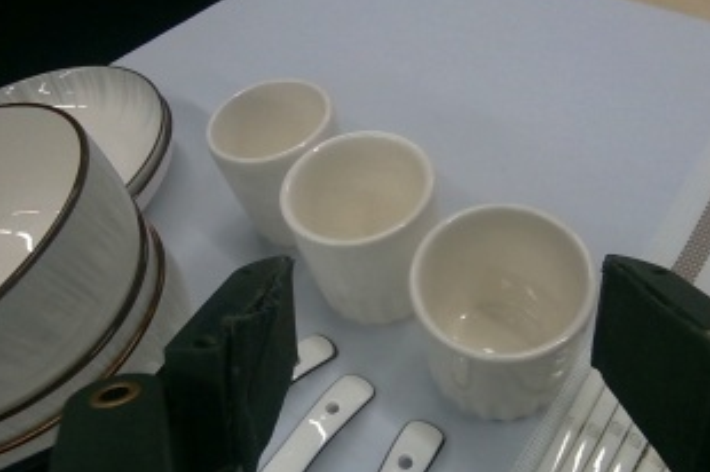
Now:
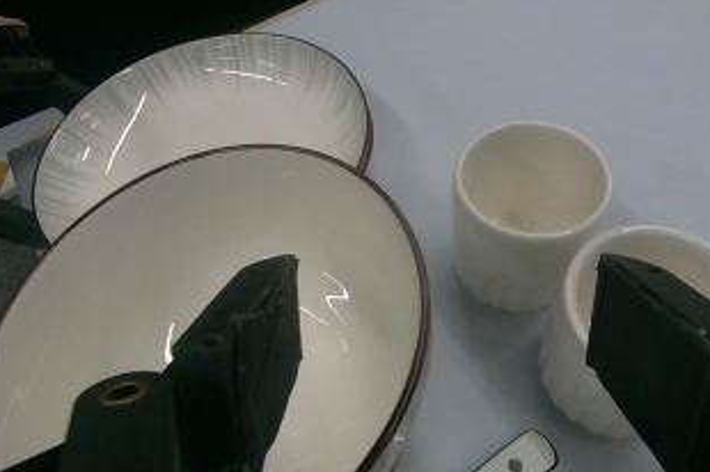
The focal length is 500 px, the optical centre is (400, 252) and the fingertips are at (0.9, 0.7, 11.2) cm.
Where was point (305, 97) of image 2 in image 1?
[122, 115]
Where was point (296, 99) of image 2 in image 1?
[116, 119]
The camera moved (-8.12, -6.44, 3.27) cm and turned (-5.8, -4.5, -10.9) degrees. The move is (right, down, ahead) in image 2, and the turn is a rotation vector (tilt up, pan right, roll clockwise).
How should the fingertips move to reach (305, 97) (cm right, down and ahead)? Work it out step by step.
In image 1: (122, 115)
Lens distortion: small
With the camera's turn undone = (122, 115) rotated by (5.8, 4.5, 10.9) degrees = (197, 18)
Parallax in x = 197 - 305 = -108 px
Pixels from centre = 197 - 400 = -203 px
Depth = (focal length * move right - pixels from centre * move ahead) / parallax = (500 * (-8.12) - (-203) * 3.27) / (-108) = (-4060 - (-663.81)) / (-108) = -3396.19 / (-108) = 31.4 cm
Right of the camera = (x - centre x) * depth / focal length = (305 - 400) * 31.4 / 500 = -6.0 cm
Down from the camera = (y - centre y) * depth / focal length = (97 - 252) * 31.4 / 500 = -9.7 cm
Offset = (right, down, depth) - fingertips = (-6.0, -9.7, 31.4) - (0.9, 0.7, 11.2) = (-6.9, -10.4, 20.2) cm
Between the fingers? no
